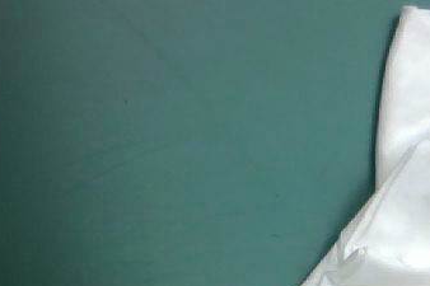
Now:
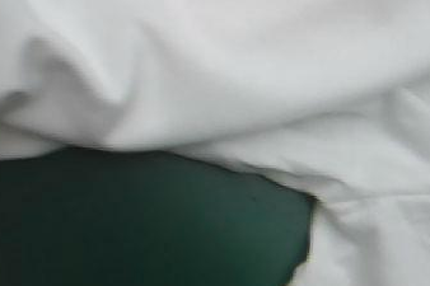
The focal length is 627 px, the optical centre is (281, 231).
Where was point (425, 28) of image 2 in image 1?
[390, 119]
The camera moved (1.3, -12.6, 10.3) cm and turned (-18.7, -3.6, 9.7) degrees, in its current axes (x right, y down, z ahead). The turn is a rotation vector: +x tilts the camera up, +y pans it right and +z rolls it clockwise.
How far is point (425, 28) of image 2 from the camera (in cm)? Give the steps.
In image 1: (390, 119)
Lens distortion: small
Without the rotation = (390, 119) rotated by (18.7, 3.6, -9.7) degrees = (406, -140)
Disparity in y = -140 - 28 = -168 px
Pixels from centre = -140 - 231 = -371 px
Depth = (focal length · move down - pixels from centre · move ahead) / disparity = (627 · (-12.6) - (-371) · 10.3) / (-168) = (-7900.2 - (-3821.3)) / (-168) = -4078.9 / (-168) = 24.3 cm
